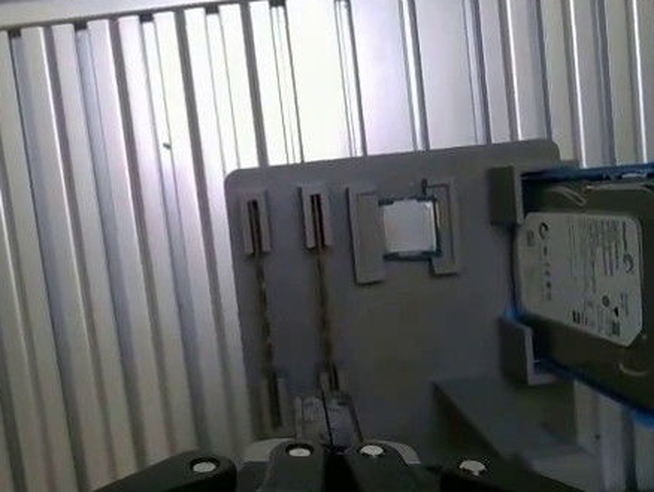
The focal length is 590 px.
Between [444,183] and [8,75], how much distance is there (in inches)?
10.63

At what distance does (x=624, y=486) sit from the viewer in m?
0.407

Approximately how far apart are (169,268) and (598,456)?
12.09 inches

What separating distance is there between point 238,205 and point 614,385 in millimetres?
219

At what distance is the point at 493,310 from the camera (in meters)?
0.378

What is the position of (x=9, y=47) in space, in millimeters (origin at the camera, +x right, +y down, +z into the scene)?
(-191, -120, 339)

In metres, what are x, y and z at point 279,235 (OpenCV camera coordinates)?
(-0.029, -0.006, 0.358)

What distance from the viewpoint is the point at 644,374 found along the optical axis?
0.868ft

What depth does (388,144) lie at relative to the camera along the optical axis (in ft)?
1.210

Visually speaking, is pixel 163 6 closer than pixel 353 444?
No

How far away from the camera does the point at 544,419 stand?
1.282 ft

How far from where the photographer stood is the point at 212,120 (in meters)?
0.357

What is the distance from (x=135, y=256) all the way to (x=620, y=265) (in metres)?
0.263

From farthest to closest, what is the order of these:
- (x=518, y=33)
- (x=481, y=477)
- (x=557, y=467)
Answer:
(x=518, y=33) > (x=557, y=467) > (x=481, y=477)

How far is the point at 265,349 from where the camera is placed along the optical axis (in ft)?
1.191

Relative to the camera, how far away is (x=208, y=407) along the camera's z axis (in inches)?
14.60

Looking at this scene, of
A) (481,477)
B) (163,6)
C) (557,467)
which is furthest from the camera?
(163,6)

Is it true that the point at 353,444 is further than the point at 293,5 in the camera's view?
No

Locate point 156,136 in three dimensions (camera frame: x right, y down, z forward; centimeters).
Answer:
(-10.5, -6.7, 35.4)

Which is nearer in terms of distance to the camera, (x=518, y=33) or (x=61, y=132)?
(x=61, y=132)

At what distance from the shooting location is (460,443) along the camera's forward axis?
0.384 meters

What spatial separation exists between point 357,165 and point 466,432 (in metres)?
0.184

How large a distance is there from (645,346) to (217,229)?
0.765 feet
